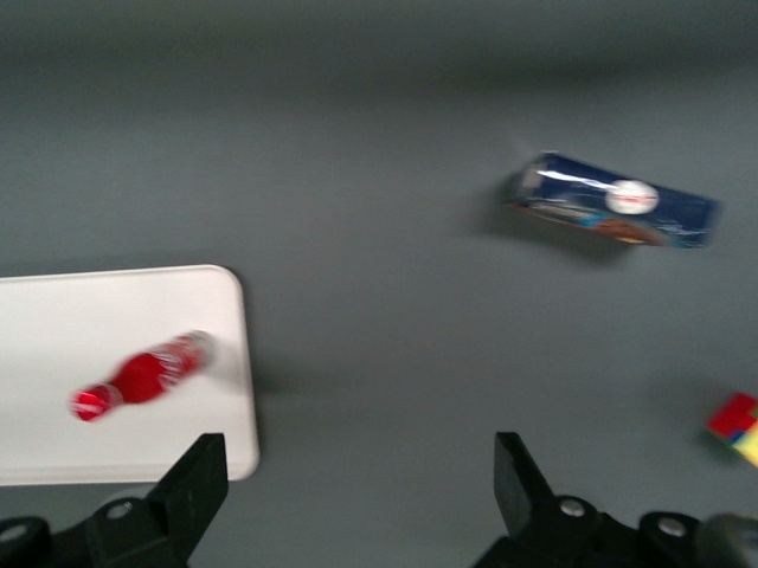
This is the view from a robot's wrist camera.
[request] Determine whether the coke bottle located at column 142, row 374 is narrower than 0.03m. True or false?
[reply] false
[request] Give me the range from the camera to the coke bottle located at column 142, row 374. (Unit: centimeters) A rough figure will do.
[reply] 42
